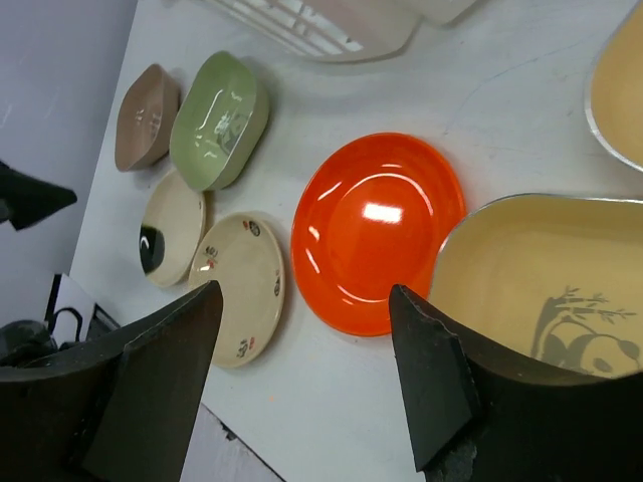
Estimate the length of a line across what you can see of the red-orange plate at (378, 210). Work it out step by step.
Actual span ~ 15.0 cm
Edges: (327, 324), (415, 137)
Span in pixels = sqrt((415 - 327)**2 + (324 - 137)**2) = 207 px
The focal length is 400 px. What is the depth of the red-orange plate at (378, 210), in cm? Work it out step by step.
Distance = focal length * actual span / span in pixels = 400 * 15.0 / 207 = 29.0 cm
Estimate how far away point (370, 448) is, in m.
0.277
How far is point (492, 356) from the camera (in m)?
0.078
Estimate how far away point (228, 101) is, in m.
0.471
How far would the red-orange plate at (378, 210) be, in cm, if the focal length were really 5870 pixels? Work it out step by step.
Distance = focal length * actual span / span in pixels = 5870 * 15.0 / 207 = 425.4 cm
